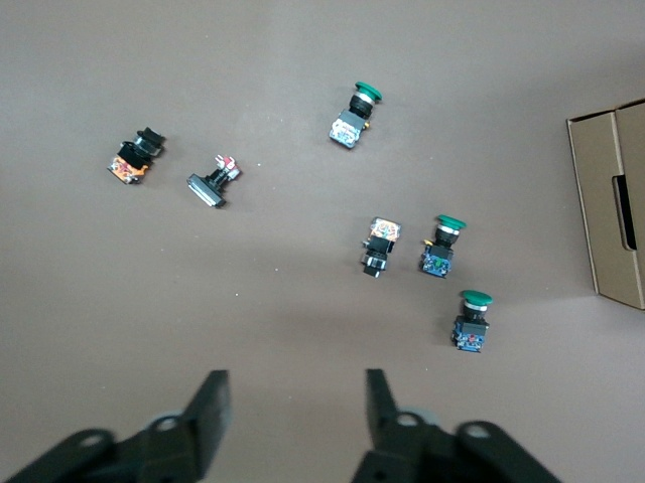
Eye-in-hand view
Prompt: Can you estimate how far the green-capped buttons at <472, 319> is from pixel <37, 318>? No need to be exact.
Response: 615 mm

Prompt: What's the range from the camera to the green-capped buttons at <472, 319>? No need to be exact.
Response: 519 mm

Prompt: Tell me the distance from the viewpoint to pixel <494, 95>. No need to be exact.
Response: 500 mm

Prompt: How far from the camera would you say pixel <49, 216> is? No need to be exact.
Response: 540 mm

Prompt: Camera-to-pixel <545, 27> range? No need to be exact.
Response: 489 mm

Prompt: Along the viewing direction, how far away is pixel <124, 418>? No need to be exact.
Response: 577 mm

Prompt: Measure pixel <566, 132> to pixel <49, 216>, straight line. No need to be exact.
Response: 709 mm

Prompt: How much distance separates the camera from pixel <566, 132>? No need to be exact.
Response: 503 mm

